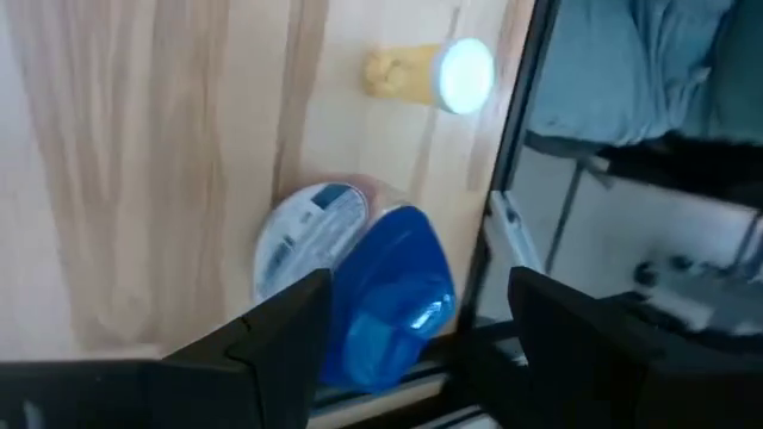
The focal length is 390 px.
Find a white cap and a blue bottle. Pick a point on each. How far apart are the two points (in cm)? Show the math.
White cap: pixel (461, 67), depth ≈ 13.5 cm
Blue bottle: pixel (394, 309), depth ≈ 11.3 cm
Offset in the image plane ≈ 8.3 cm
Depth offset = 13.5 − 11.3 = 2.2 cm
Distance = √(offset in the image plane² + depth offset²) = √(8.3² + 2.2²) = 8.6 cm
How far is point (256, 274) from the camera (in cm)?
16.3
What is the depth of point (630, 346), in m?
0.062
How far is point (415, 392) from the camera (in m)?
0.256
